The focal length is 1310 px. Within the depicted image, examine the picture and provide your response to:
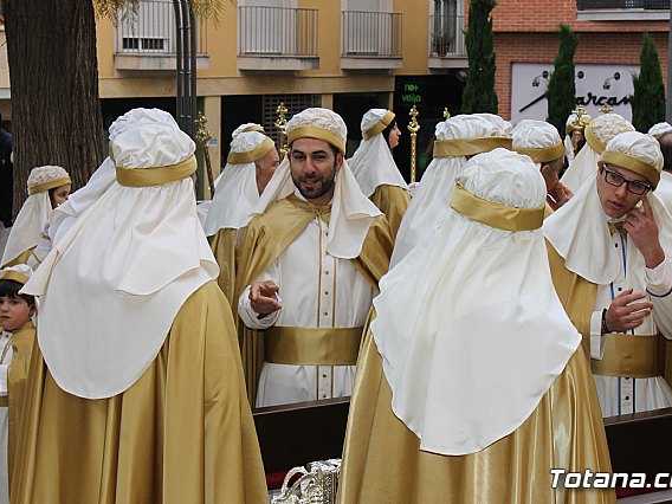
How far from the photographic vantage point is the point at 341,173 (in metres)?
6.01

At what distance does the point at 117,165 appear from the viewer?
182 inches

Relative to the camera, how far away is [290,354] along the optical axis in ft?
19.2

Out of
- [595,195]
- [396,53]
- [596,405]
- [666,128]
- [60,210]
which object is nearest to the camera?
[596,405]

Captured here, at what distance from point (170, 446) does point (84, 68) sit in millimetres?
5443

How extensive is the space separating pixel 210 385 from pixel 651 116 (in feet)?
69.8

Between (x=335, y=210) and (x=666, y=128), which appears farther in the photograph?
(x=666, y=128)

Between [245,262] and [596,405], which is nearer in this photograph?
[596,405]

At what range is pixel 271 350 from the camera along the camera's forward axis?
19.4 ft

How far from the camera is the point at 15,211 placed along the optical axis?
30.5ft

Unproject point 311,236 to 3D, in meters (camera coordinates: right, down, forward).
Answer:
(-0.11, -0.07, 5.97)

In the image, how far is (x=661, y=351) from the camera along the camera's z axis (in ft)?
18.3

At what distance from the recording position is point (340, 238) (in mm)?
5942

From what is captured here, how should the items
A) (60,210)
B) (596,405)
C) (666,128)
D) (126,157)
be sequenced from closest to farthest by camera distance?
(596,405), (126,157), (60,210), (666,128)

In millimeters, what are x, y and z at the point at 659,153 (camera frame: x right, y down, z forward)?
(1342, -410, 5408)

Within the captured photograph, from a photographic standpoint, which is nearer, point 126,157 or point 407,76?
point 126,157

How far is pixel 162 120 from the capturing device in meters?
5.08

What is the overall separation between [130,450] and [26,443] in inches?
17.8

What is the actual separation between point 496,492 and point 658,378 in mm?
1980

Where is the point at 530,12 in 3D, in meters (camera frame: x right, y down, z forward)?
(4.22, -5.19, 28.28)

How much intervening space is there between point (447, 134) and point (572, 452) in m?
3.23

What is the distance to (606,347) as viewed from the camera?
17.9ft

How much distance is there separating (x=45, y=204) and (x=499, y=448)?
196 inches
